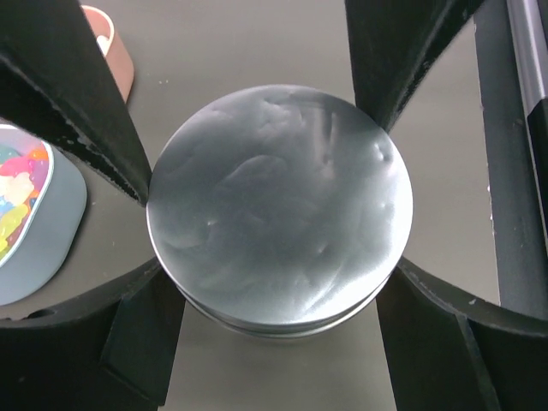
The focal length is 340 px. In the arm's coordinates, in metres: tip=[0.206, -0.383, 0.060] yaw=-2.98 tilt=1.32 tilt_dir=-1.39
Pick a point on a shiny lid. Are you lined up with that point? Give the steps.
Shiny lid: at (278, 205)
Where the gripper would land, going straight down: (280, 249)
Offset right in the image ≈ 0.004 m
Offset up in the image ≈ -0.004 m
Image right, in the arm's axes = (cos(yaw), sin(yaw)) = (cos(-2.98), sin(-2.98)) = (-0.987, -0.161)
Image up, in the arm's axes = (-sin(yaw), cos(yaw)) = (0.161, -0.987)
Move = offset right * image right + offset up * image up = 0.004 * (-0.987, -0.161) + (-0.004) * (0.161, -0.987) = (-0.005, 0.003) m
New position = tip + move = (0.206, -0.383) + (-0.005, 0.003) = (0.201, -0.380) m
Distance to move = sqrt((-0.005)^2 + 0.003^2) = 0.006 m
Lined up (within 0.02 m)? 0.006 < 0.02, so yes
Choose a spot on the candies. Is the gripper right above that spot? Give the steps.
Candies: at (13, 200)
Where the gripper would land, going straight down: (280, 249)
Offset right in the image ≈ -0.171 m
Offset up in the image ≈ 0.046 m
Image right, in the arm's axes = (cos(yaw), sin(yaw)) = (cos(-2.98), sin(-2.98)) = (-0.987, -0.161)
Image up, in the arm's axes = (-sin(yaw), cos(yaw)) = (0.161, -0.987)
Move = offset right * image right + offset up * image up = -0.171 * (-0.987, -0.161) + 0.046 * (0.161, -0.987) = (0.176, -0.018) m
New position = tip + move = (0.206, -0.383) + (0.176, -0.018) = (0.382, -0.401) m
Distance to move = sqrt(0.176^2 + (-0.018)^2) = 0.177 m
Lined up (within 0.02 m)? 0.177 >= 0.02, so no
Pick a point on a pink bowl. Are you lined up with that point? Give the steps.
Pink bowl: at (116, 56)
Where the gripper would land, going straight down: (280, 249)
Offset right in the image ≈ -0.117 m
Offset up in the image ≈ 0.150 m
Image right, in the arm's axes = (cos(yaw), sin(yaw)) = (cos(-2.98), sin(-2.98)) = (-0.987, -0.161)
Image up, in the arm's axes = (-sin(yaw), cos(yaw)) = (0.161, -0.987)
Move = offset right * image right + offset up * image up = -0.117 * (-0.987, -0.161) + 0.150 * (0.161, -0.987) = (0.140, -0.129) m
New position = tip + move = (0.206, -0.383) + (0.140, -0.129) = (0.346, -0.512) m
Distance to move = sqrt(0.140^2 + (-0.129)^2) = 0.190 m
Lined up (within 0.02 m)? 0.190 >= 0.02, so no
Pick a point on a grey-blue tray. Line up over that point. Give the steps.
Grey-blue tray: at (51, 248)
Where the gripper would land, going straight down: (280, 249)
Offset right in the image ≈ -0.135 m
Offset up in the image ≈ 0.013 m
Image right, in the arm's axes = (cos(yaw), sin(yaw)) = (cos(-2.98), sin(-2.98)) = (-0.987, -0.161)
Image up, in the arm's axes = (-sin(yaw), cos(yaw)) = (0.161, -0.987)
Move = offset right * image right + offset up * image up = -0.135 * (-0.987, -0.161) + 0.013 * (0.161, -0.987) = (0.135, 0.009) m
New position = tip + move = (0.206, -0.383) + (0.135, 0.009) = (0.341, -0.374) m
Distance to move = sqrt(0.135^2 + 0.009^2) = 0.135 m
Lined up before the move (within 0.02 m)? 0.135 >= 0.02, so no
